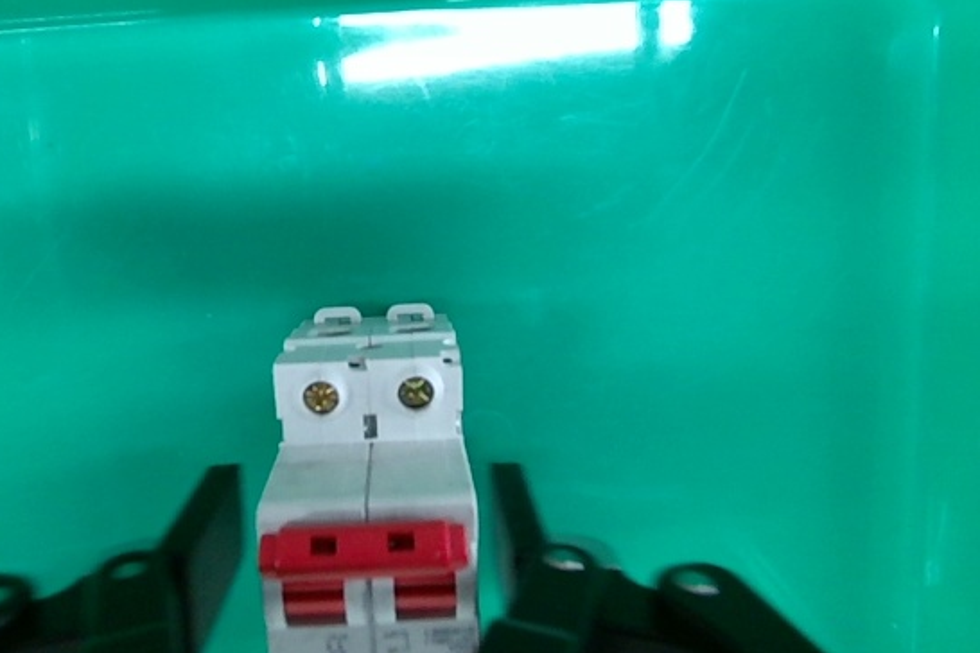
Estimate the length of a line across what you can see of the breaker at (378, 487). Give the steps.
Physical span ≈ 3.6 cm
Edges: (266, 487), (472, 487)
Span in pixels = 472 − 266 = 206 px
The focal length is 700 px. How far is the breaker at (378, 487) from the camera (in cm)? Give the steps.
Depth = focal length × physical span ÷ span in pixels = 700 × 3.6 ÷ 206 = 12.2 cm
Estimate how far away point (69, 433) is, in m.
0.17
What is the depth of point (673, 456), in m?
0.18
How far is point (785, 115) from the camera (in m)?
0.17
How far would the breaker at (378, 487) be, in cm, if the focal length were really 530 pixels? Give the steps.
Depth = focal length × physical span ÷ span in pixels = 530 × 3.6 ÷ 206 = 9.3 cm
